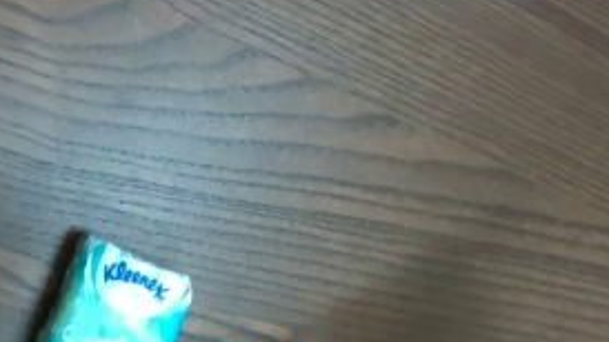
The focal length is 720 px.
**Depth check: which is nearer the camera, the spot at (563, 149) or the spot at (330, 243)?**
The spot at (330, 243) sits closer.

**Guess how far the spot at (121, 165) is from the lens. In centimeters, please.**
Roughly 31.3 cm from the viewpoint.

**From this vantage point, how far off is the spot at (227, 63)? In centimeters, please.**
Its depth is about 33.8 cm.

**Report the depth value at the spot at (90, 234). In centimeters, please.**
Its depth is about 30.6 cm.

